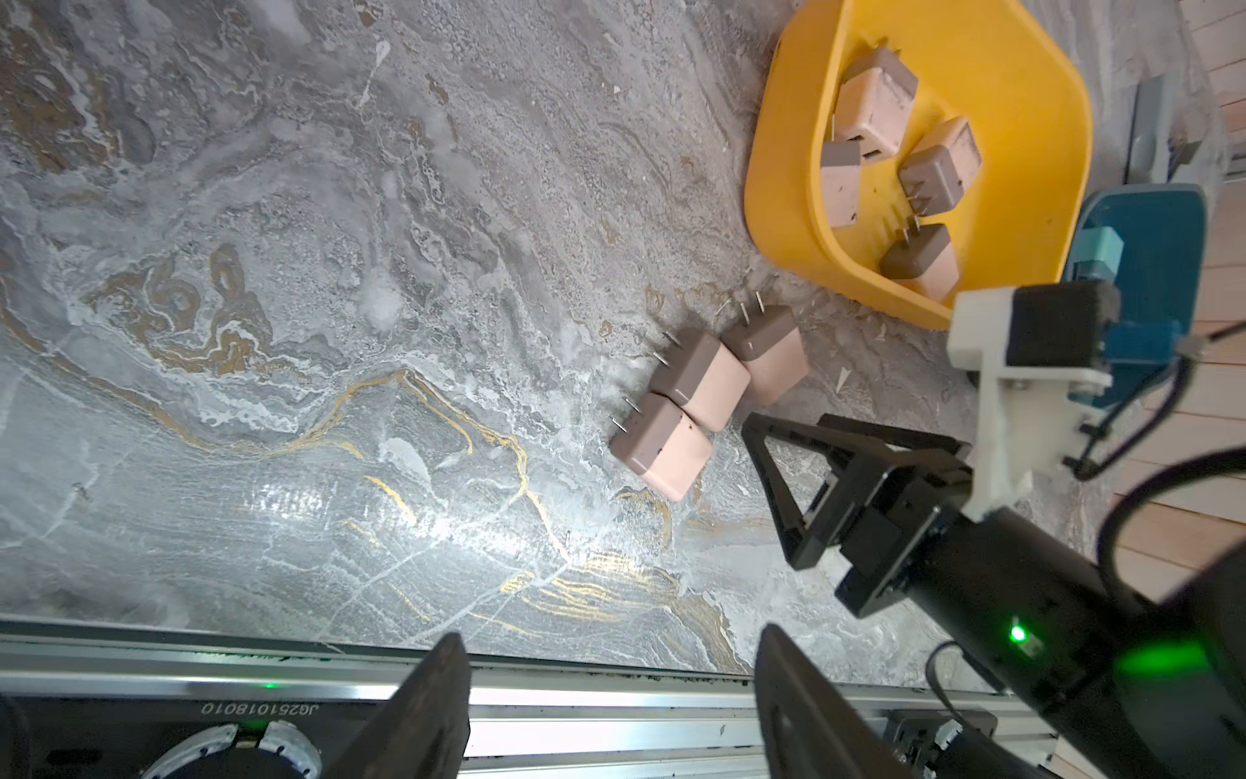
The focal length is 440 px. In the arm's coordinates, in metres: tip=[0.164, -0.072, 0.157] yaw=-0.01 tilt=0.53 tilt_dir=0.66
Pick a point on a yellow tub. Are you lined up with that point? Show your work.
Yellow tub: at (993, 71)
Going straight down, the gripper lands at: (495, 463)
Offset right in the picture ≈ 0.305 m
Offset up in the picture ≈ 0.211 m
Picture right, in the arm's axes = (cos(yaw), sin(yaw)) = (cos(-0.01), sin(-0.01)) = (1.000, -0.010)
Picture up, in the arm's axes = (-sin(yaw), cos(yaw)) = (0.010, 1.000)
Move = offset right * picture right + offset up * picture up = 0.305 * (1.000, -0.010) + 0.211 * (0.010, 1.000) = (0.307, 0.208) m
Goal = tip + move = (0.164, -0.072) + (0.307, 0.208) = (0.471, 0.136) m
Distance to move = sqrt(0.307^2 + 0.208^2) = 0.371 m
Lined up (within 0.02 m)? 0.371 >= 0.02, so no
